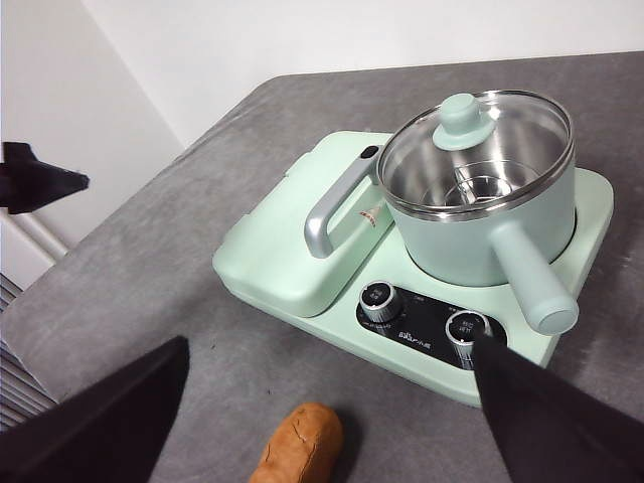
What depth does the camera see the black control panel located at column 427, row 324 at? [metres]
about 0.378m

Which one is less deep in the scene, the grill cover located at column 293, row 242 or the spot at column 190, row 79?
the grill cover located at column 293, row 242

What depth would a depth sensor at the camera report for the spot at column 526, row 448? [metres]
about 0.095m

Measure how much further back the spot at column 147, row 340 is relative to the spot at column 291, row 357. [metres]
about 0.108m

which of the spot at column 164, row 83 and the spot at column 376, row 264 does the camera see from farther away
the spot at column 164, row 83

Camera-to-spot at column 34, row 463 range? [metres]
about 0.068m

